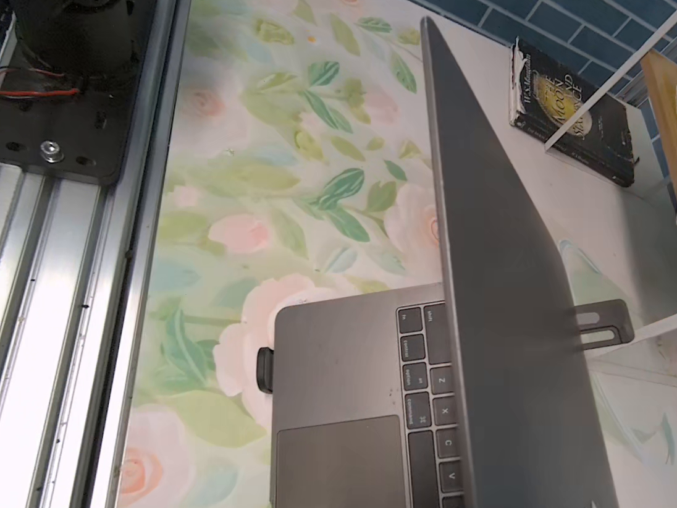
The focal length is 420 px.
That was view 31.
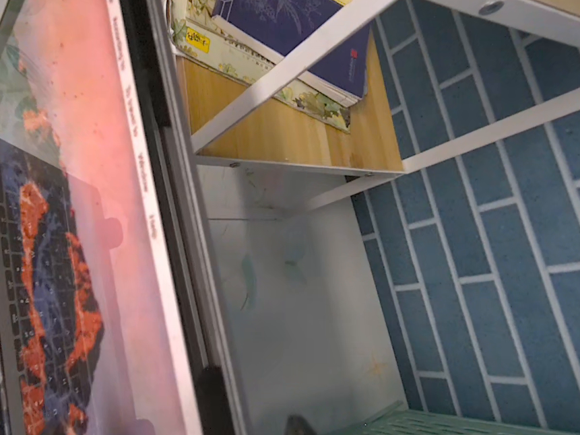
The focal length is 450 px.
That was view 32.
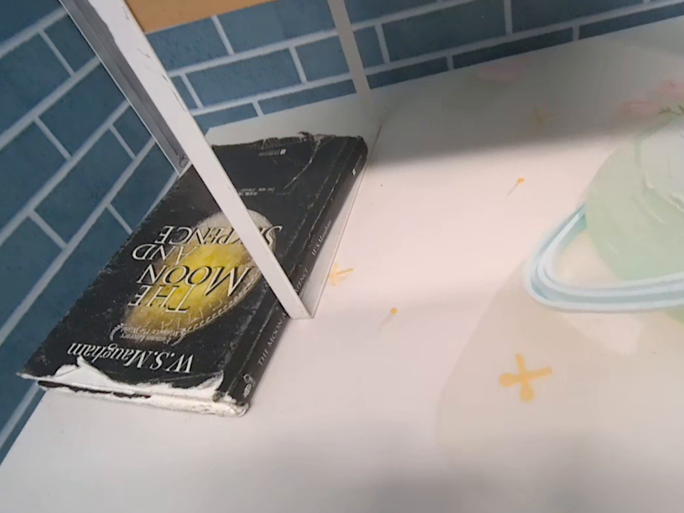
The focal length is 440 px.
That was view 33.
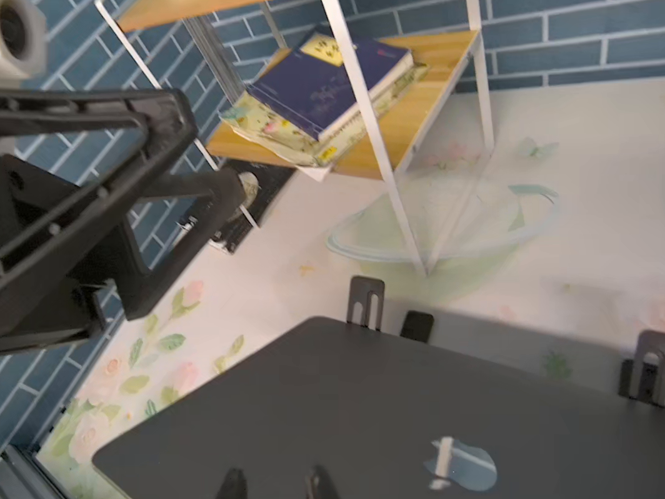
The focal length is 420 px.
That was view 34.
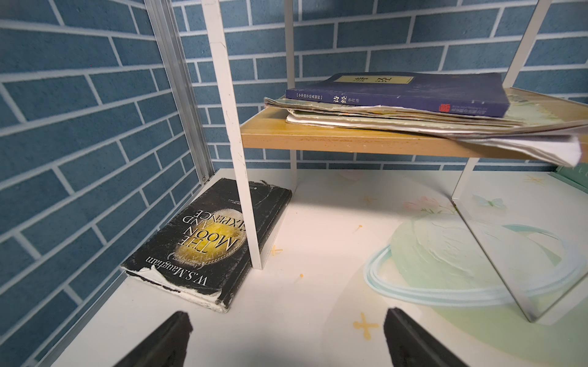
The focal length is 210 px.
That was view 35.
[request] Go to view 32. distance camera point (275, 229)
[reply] Approx. 0.540 m.
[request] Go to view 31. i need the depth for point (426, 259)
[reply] Approx. 0.407 m.
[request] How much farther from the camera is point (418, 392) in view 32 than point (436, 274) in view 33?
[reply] 0.330 m.
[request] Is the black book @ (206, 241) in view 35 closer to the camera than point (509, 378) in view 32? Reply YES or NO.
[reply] YES.
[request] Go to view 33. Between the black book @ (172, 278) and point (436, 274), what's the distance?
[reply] Approx. 0.172 m.
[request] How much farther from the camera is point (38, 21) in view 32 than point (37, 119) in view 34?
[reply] 0.036 m.
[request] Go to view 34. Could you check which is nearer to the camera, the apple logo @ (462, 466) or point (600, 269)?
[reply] The apple logo @ (462, 466).
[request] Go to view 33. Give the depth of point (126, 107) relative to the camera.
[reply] Approx. 0.503 m.
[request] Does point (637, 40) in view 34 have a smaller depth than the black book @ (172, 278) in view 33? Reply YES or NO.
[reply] NO.
